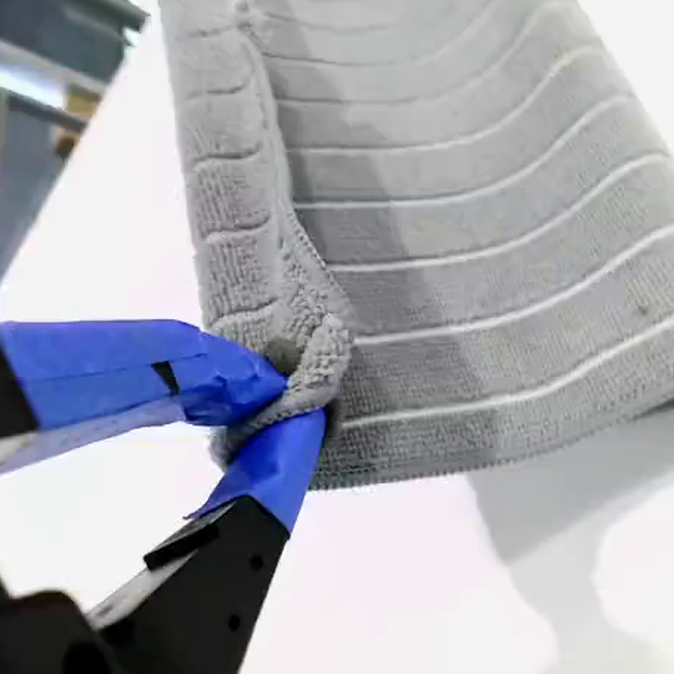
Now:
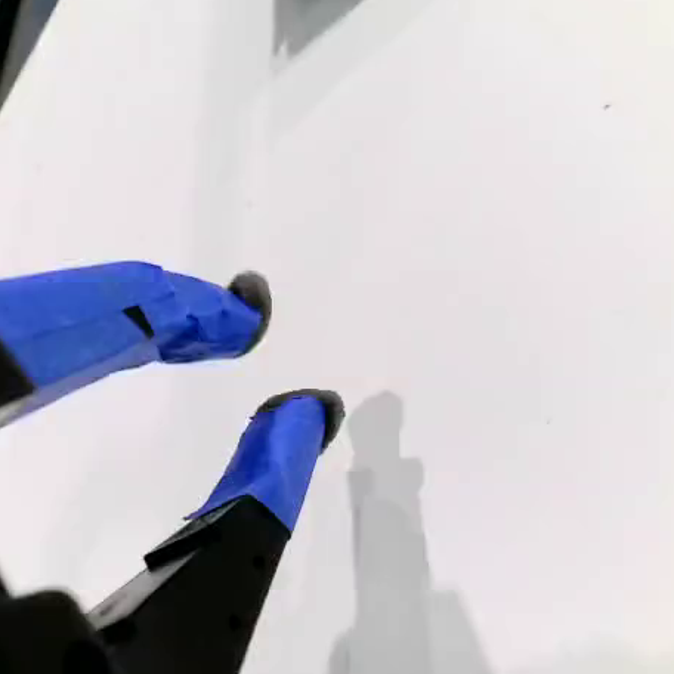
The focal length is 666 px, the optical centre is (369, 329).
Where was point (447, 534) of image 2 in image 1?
out of view
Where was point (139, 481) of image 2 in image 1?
[334, 616]
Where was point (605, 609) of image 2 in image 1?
out of view
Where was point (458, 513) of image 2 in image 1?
out of view
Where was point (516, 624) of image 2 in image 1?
out of view
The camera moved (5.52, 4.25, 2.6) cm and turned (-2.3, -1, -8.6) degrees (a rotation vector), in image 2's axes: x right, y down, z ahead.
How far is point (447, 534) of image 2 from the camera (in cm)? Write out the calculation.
In image 1: out of view, so can't triangulate
Depth ≈ 14.2 cm
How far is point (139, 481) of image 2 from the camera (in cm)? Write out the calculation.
In image 1: (334, 616)
Lens distortion: small
With the camera's turn undone = (334, 616) rotated by (2.3, 1, 8.6) degrees = (306, 577)
Shift in x = 306 − 139 = 167 px
Pixels from centre = 306 − 369 = -63 px
Depth = (focal length × move right − pixels from centre × move ahead) ÷ shift = (666 × 5.52 − (-63) × 2.6) ÷ 167 = (3676.32 − (-163.8)) ÷ 167 = 3840.12 ÷ 167 = 23.0 cm
